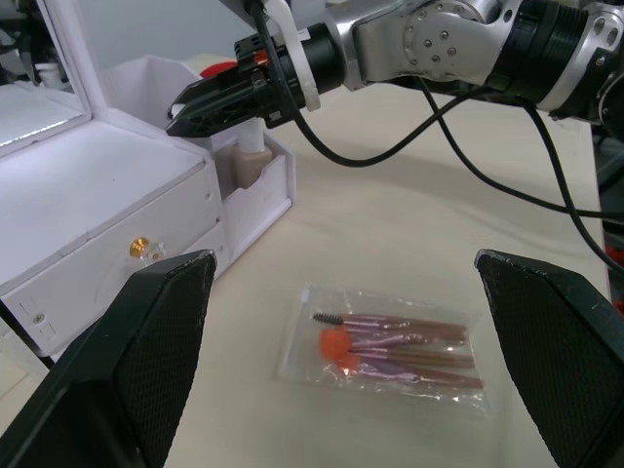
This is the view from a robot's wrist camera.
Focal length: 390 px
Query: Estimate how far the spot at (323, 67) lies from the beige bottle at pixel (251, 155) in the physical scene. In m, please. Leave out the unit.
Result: 0.135
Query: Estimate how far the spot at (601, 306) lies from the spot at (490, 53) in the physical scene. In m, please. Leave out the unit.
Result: 0.223
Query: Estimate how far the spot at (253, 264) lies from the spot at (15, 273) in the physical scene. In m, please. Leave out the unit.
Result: 0.197
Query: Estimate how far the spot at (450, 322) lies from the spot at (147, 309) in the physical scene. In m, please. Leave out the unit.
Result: 0.288
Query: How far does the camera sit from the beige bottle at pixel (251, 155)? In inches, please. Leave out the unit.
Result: 14.8
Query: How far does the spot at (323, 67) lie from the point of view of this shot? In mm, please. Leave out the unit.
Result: 265
